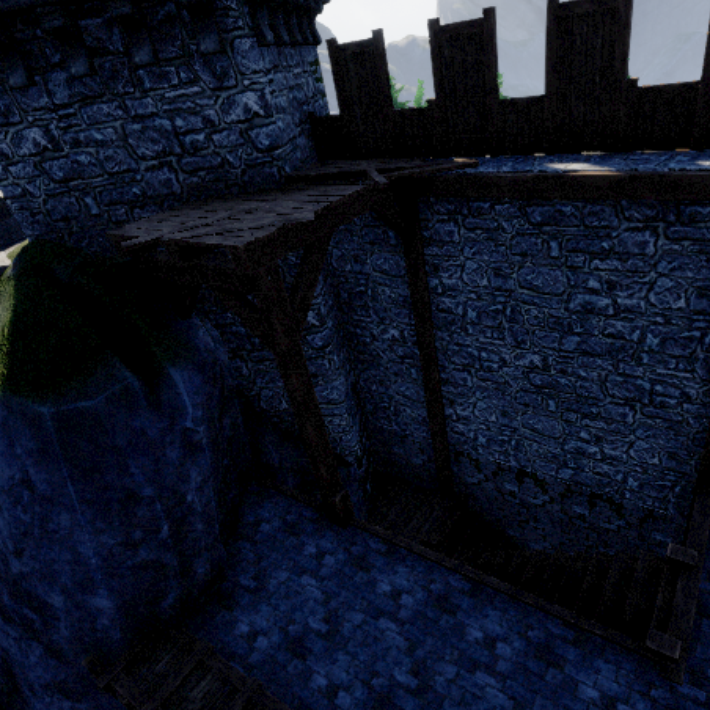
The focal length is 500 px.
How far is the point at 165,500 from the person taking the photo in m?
7.47

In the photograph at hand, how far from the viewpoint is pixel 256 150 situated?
823 centimetres

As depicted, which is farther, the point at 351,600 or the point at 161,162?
the point at 161,162

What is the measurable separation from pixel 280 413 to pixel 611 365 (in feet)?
22.0

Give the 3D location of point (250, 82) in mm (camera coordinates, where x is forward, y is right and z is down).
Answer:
(7748, -1510, -4046)

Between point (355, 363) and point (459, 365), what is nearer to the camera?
point (459, 365)

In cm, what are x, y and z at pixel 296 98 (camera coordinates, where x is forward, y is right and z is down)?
(946, -103, -470)

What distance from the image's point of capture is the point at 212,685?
269 inches

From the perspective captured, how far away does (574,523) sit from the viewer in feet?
33.0

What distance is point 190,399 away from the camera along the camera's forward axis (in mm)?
7564

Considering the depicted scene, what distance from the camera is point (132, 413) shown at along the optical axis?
7305mm

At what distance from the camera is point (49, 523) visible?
7495 millimetres

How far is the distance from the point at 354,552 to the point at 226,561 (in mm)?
2160

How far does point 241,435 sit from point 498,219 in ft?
20.1

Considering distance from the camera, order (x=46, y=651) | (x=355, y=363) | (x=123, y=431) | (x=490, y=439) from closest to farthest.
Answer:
(x=123, y=431) < (x=46, y=651) < (x=490, y=439) < (x=355, y=363)

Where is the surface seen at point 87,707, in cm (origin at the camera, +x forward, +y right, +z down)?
(810, -408, 545)

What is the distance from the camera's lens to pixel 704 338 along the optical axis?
668 centimetres

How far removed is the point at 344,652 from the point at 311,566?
61.5 inches

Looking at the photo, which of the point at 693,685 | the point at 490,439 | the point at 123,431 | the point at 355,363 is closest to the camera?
the point at 693,685

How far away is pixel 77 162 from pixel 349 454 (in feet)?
24.4

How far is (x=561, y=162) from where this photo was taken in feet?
23.4

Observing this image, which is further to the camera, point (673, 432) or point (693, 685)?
point (673, 432)

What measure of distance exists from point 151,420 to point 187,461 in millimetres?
784
